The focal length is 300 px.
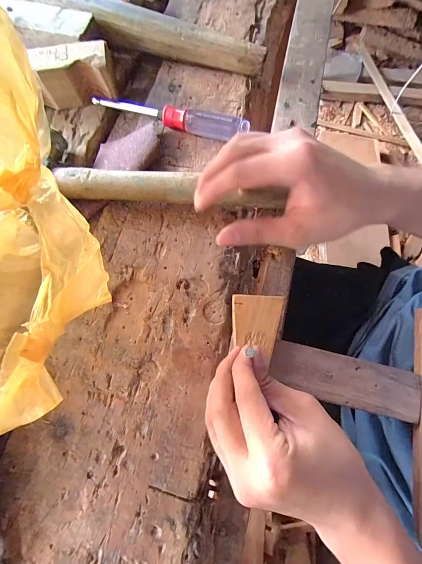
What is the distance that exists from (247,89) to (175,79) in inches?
3.44

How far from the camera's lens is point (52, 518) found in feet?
0.721

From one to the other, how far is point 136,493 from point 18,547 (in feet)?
0.295

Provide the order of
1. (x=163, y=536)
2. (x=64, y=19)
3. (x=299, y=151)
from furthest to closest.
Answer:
1. (x=64, y=19)
2. (x=163, y=536)
3. (x=299, y=151)

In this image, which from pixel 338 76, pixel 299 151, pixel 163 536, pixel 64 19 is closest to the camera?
pixel 299 151

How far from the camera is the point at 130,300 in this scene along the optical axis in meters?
0.276

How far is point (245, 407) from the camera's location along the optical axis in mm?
186

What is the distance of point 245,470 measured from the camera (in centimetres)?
17.0

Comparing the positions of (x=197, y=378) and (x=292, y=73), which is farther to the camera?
(x=292, y=73)

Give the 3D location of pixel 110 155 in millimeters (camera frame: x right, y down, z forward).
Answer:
(-107, -135, 316)

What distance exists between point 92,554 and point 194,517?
7.7cm

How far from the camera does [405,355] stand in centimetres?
29.3

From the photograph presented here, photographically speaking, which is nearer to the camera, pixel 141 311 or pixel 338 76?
pixel 141 311

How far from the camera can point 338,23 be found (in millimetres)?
1302

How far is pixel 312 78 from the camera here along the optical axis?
345 mm

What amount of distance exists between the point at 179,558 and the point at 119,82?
1.526ft

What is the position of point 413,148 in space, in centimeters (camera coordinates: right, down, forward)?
(84.0, -55.3, 122.7)

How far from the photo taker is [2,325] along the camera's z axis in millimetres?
230

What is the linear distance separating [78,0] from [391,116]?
1350mm

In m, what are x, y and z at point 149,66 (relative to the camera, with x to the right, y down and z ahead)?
(-0.077, -0.269, 0.370)

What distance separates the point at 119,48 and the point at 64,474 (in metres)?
0.451

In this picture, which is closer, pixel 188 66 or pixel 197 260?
pixel 197 260

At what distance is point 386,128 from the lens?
48.96 inches
